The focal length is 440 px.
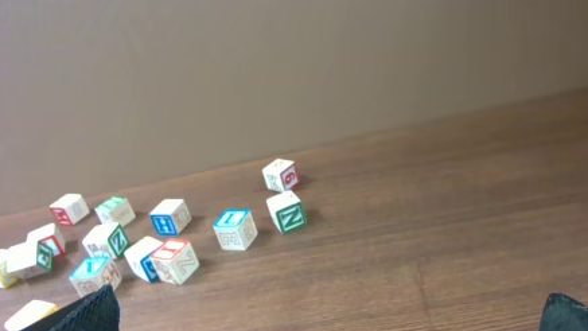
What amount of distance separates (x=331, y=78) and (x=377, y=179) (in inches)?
6.80

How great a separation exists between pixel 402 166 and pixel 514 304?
0.24 metres

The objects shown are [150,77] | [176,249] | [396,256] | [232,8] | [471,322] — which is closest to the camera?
[471,322]

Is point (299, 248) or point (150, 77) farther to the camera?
point (150, 77)

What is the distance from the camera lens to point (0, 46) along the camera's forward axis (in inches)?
23.64

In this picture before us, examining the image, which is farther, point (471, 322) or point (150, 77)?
point (150, 77)

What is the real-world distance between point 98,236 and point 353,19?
0.40 meters

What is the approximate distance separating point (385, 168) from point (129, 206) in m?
0.33

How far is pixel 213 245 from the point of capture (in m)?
0.48

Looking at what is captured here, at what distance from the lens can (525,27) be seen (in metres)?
0.56

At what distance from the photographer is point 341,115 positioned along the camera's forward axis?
0.63 meters

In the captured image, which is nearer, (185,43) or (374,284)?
(374,284)

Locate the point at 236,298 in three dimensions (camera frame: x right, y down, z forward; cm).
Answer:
(-4.9, 11.6, 39.1)

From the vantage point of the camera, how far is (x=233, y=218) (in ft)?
1.49

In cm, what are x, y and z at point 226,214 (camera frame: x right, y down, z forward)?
(-6.8, 5.1, 46.0)

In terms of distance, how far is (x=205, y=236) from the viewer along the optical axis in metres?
0.50

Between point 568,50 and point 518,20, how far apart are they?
88 millimetres

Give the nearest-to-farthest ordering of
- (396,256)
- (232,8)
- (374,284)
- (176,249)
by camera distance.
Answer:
(374,284)
(396,256)
(176,249)
(232,8)

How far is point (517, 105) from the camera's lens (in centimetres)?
58.9

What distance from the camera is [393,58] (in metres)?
0.59

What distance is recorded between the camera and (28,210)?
27.54 inches

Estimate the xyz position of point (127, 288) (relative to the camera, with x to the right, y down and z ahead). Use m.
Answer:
(-0.163, 0.121, 0.447)

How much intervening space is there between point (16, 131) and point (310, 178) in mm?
434
